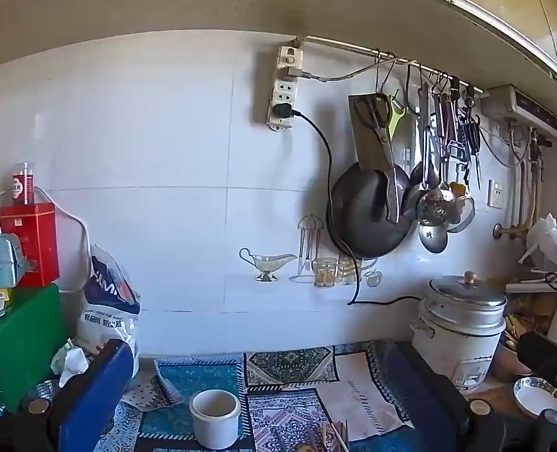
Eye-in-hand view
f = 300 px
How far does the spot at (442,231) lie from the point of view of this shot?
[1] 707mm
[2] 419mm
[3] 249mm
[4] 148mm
1
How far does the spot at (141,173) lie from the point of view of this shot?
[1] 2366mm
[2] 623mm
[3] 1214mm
2
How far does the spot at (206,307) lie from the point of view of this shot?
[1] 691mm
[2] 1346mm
1
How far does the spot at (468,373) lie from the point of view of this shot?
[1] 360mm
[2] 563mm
2
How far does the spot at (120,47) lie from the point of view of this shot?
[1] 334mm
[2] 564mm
2
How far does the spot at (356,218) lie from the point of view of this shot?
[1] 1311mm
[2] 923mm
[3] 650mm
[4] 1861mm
3
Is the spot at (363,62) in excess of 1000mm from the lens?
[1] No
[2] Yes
1
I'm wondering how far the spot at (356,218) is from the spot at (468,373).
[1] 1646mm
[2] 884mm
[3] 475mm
3
